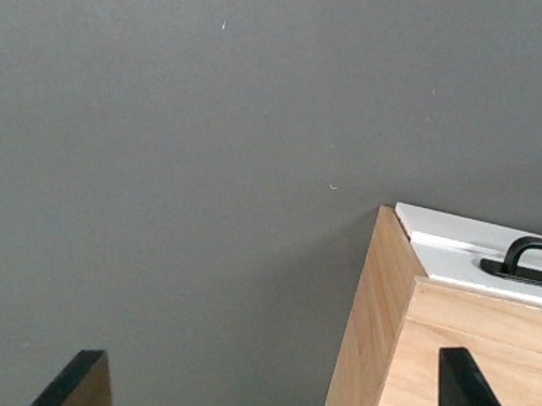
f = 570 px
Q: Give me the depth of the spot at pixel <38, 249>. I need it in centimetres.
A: approx. 65.3 cm
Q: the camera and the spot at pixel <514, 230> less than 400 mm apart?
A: no
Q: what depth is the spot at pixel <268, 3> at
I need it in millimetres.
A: approx. 568 mm
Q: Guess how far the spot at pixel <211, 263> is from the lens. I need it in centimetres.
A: approx. 64.5 cm
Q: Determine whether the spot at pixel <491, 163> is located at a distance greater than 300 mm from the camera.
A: yes
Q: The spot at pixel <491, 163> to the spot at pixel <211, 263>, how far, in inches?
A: approx. 12.8 in
